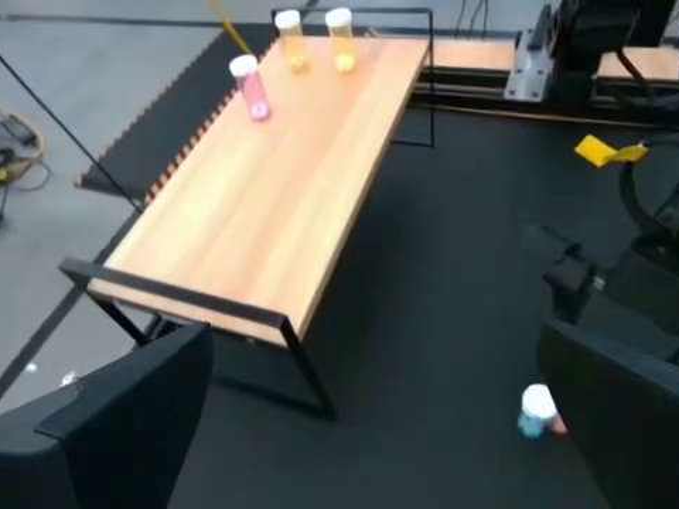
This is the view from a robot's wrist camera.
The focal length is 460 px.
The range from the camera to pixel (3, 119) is 256.3 centimeters.
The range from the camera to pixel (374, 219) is 57.4 centimeters.
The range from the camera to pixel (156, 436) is 7.6 centimeters.
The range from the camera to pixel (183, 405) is 8.5 centimeters.
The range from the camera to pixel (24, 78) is 297.2 centimeters.
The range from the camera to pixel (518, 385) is 42.0 centimeters.
